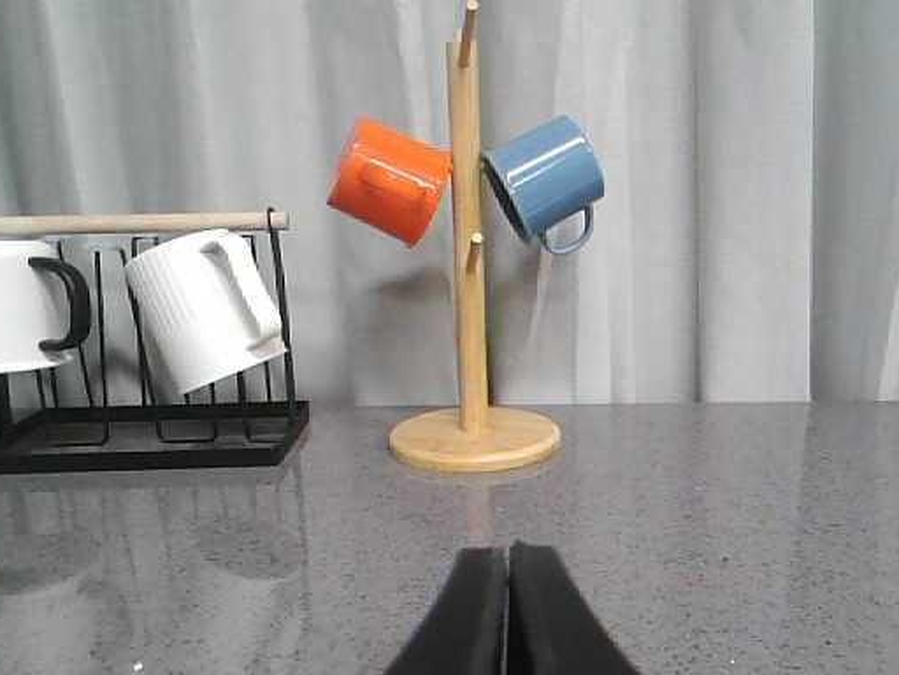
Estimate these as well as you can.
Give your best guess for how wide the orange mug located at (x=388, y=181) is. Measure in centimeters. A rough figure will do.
7 centimeters.
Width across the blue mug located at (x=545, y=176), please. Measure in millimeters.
75 millimeters.
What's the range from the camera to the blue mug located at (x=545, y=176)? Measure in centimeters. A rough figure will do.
62 centimeters.
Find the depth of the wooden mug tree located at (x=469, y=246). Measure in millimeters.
620 millimeters.
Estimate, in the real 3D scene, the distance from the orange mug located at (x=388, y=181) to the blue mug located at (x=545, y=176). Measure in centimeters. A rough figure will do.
11 centimeters.
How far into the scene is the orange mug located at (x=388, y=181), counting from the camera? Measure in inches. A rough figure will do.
24 inches.
